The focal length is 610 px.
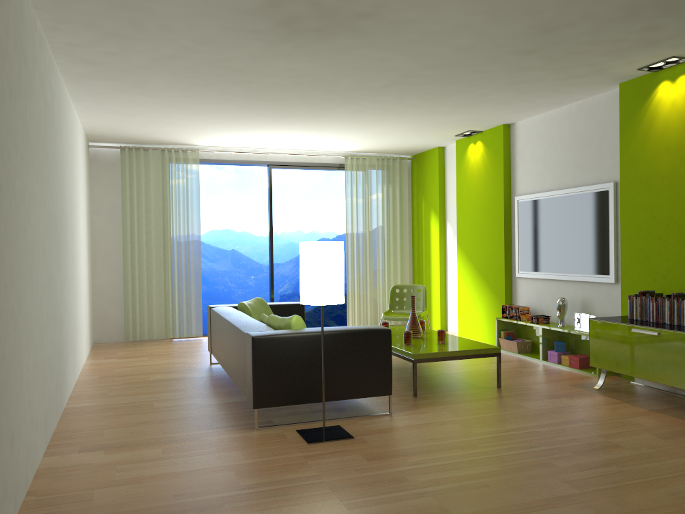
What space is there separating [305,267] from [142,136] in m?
4.63

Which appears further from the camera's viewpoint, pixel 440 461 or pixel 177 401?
pixel 177 401

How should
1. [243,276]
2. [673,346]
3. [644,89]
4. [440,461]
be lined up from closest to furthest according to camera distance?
[440,461], [673,346], [644,89], [243,276]

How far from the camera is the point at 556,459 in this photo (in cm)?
338

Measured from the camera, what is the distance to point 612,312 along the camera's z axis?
5669 mm

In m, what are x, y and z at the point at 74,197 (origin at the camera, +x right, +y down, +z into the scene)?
(-2.55, -0.56, 5.76)

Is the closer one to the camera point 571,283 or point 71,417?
point 71,417

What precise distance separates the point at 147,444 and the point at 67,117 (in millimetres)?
3124

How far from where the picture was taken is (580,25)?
156 inches

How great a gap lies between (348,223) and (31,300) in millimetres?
6060

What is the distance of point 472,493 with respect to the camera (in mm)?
2921

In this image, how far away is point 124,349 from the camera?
7.49 metres

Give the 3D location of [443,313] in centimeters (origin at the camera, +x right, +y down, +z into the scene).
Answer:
(144, 81, 866)

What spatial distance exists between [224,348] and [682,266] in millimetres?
3821

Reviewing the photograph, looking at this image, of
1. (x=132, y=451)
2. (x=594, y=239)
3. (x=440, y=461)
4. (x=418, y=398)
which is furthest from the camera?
(x=594, y=239)

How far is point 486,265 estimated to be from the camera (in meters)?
7.49

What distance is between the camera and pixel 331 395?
4168mm

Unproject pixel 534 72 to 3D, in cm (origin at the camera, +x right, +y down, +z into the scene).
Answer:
(159, -153, 501)

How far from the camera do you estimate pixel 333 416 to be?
14.2 ft

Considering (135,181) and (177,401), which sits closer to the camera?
(177,401)

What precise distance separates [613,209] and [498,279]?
1919mm

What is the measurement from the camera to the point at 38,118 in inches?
144

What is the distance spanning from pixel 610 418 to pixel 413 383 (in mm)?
1452
